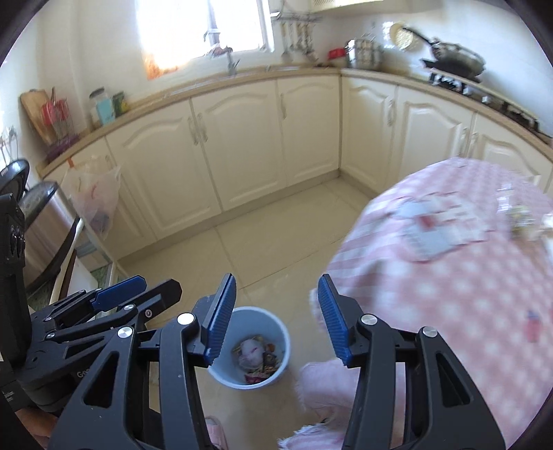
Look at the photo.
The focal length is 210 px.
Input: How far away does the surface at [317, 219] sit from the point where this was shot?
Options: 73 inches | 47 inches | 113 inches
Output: 47 inches
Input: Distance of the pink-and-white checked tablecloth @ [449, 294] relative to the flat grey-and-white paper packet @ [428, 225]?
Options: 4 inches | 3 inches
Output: 3 inches
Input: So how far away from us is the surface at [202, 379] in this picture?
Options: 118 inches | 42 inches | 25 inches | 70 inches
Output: 25 inches
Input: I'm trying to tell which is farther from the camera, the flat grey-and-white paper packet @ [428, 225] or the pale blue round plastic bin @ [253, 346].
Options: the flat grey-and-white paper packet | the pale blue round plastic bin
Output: the pale blue round plastic bin
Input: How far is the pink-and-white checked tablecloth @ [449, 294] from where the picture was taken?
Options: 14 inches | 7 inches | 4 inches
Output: 4 inches
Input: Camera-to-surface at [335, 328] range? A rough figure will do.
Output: 3 inches
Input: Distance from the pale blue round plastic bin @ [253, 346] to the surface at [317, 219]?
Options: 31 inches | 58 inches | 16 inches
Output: 31 inches
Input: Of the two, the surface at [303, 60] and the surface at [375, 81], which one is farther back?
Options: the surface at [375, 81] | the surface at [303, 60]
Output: the surface at [303, 60]
